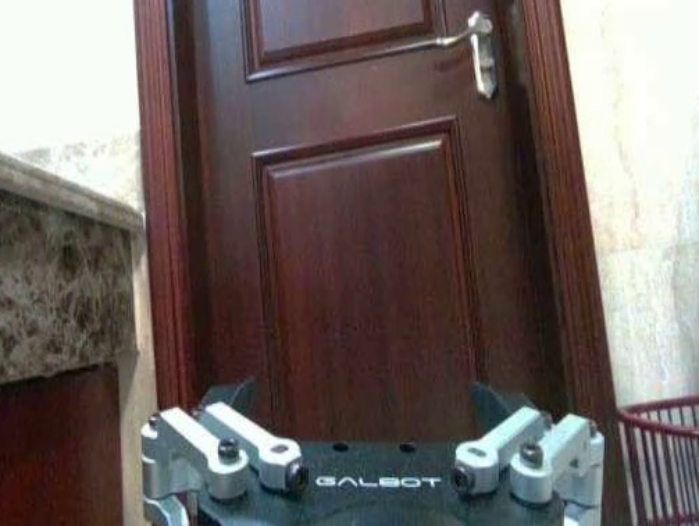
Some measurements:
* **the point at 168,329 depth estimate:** 0.879 m
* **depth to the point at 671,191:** 0.870 m
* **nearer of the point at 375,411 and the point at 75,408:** the point at 75,408
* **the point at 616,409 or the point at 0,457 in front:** the point at 0,457
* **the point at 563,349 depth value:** 0.867 m
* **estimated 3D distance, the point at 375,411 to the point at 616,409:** 0.453 m
